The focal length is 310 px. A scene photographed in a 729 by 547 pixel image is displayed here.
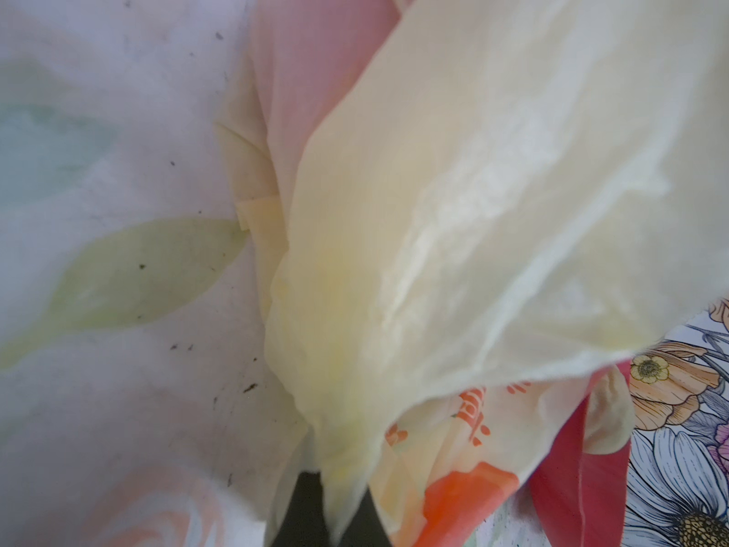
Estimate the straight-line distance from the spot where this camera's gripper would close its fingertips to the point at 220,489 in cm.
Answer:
4.0

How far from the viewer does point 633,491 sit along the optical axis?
0.680 metres

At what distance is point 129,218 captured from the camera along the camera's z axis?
0.077 meters

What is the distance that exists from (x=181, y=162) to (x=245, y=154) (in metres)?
0.021

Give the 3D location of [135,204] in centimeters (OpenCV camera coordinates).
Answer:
(-6.3, -1.8, 7.7)

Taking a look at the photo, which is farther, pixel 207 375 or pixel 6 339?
pixel 207 375

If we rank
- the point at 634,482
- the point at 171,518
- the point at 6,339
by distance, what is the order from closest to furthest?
the point at 6,339 < the point at 171,518 < the point at 634,482

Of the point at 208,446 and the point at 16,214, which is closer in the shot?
the point at 16,214

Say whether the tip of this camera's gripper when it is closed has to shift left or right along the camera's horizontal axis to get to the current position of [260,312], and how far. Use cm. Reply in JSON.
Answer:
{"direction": "left", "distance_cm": 2.6}

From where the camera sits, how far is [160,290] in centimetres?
8.2

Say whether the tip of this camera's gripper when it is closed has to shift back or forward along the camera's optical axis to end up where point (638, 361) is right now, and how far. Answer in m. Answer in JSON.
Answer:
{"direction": "forward", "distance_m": 0.674}

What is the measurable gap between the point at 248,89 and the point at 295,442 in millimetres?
122

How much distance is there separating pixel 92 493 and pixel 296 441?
0.063 metres

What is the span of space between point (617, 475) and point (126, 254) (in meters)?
0.506

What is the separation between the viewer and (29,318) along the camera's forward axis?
6.3 cm

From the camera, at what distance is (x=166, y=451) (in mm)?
85

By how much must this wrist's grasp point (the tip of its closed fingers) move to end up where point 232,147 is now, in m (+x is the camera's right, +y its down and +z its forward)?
(-0.033, -0.087, 0.001)

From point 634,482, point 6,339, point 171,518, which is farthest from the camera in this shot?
point 634,482

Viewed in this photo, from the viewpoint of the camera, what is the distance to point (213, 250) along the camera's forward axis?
9.3cm

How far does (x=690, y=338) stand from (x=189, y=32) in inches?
39.72

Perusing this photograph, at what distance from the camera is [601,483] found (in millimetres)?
376

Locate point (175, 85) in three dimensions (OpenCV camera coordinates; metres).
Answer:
(-0.056, -0.052, 0.083)

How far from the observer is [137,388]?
79 millimetres

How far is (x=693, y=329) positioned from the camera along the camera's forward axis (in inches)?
29.33

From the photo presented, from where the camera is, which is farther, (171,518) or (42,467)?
(171,518)

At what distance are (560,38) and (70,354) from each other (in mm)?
112

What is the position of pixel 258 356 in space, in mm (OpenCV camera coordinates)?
(-38, 27, 105)
